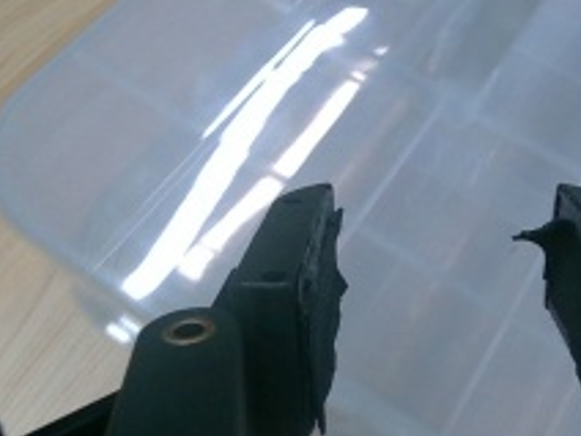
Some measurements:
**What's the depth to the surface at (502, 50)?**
379 mm

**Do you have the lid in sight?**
yes

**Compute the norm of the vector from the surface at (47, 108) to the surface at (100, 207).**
78 mm

